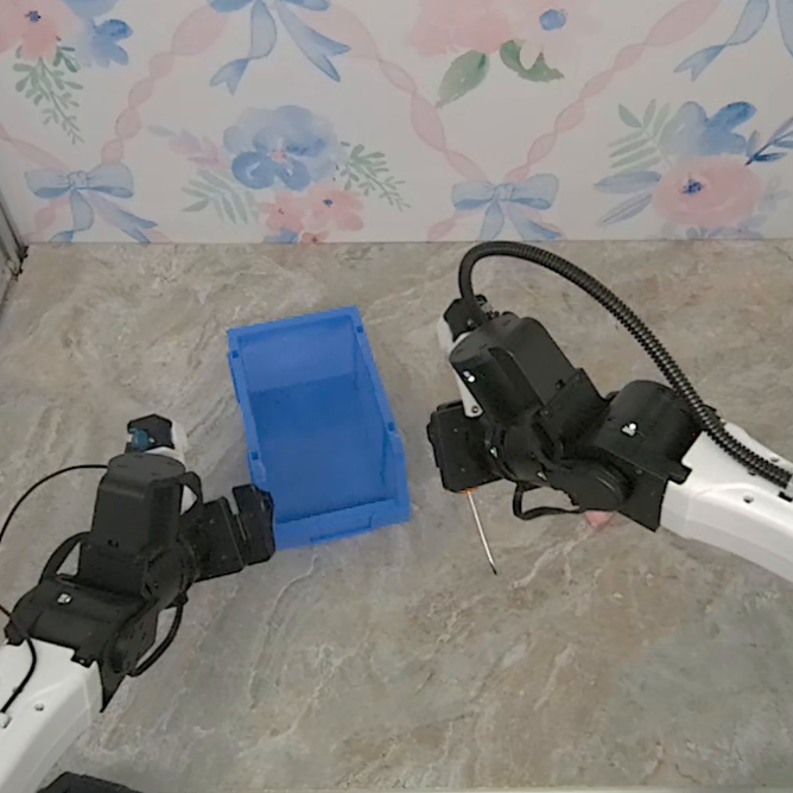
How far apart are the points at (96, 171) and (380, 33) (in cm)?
42.1
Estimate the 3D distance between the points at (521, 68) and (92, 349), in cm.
63.3
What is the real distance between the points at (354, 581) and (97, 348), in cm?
45.3
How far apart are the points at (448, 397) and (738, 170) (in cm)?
49.1
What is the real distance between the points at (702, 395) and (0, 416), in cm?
84.7
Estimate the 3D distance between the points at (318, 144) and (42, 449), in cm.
50.2
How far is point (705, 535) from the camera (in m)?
0.53
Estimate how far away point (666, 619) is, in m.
0.91
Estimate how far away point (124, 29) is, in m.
1.00
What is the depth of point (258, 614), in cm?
90.8
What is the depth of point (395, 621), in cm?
90.7
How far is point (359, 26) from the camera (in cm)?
101.1
